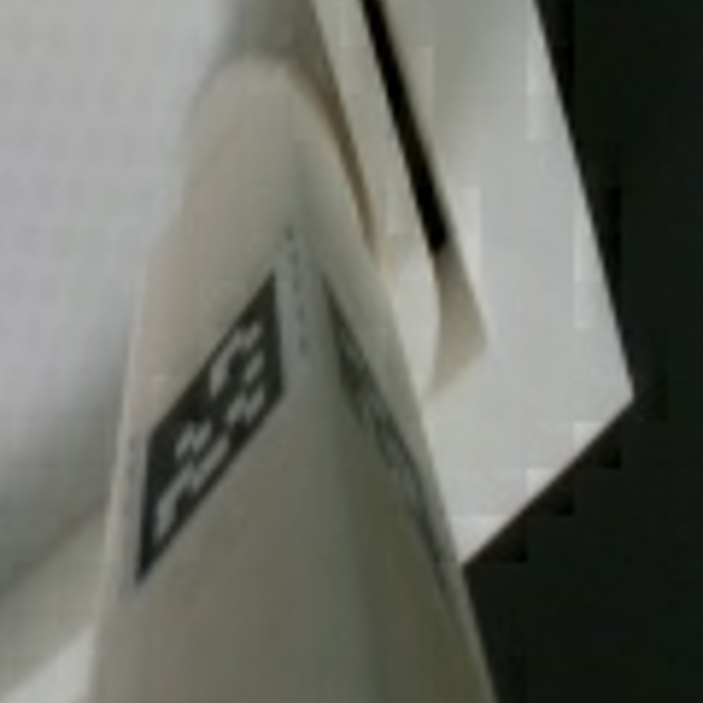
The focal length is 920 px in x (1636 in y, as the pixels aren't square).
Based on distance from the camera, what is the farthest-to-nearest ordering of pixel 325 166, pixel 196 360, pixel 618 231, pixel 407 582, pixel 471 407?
1. pixel 618 231
2. pixel 471 407
3. pixel 325 166
4. pixel 196 360
5. pixel 407 582

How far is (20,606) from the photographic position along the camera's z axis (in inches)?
7.30

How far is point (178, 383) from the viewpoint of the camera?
0.372 feet

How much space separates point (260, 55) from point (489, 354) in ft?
0.171

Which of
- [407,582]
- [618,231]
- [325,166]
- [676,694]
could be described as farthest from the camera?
[676,694]

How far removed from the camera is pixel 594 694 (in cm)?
22.3

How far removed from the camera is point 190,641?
80 millimetres

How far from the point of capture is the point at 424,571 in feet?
0.297

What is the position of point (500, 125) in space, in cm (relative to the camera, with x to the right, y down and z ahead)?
(2.5, -2.2, 15.9)

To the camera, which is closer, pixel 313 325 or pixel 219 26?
pixel 313 325

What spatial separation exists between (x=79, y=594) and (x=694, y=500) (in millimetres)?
133

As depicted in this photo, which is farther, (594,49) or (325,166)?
(594,49)

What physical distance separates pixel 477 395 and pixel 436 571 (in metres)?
0.075

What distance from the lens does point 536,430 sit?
0.173 metres

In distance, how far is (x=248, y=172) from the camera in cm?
13.7

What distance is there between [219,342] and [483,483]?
76 mm

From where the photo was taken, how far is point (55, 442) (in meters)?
0.187

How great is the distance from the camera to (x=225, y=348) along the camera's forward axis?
109 millimetres

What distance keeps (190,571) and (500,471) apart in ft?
0.317

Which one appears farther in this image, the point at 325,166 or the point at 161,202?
the point at 161,202

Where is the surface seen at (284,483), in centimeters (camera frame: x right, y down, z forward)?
(-0.6, 0.7, 8.2)

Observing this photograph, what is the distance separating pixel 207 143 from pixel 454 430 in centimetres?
5.3

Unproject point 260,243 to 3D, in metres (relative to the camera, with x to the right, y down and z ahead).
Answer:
(-0.012, -0.008, 0.118)
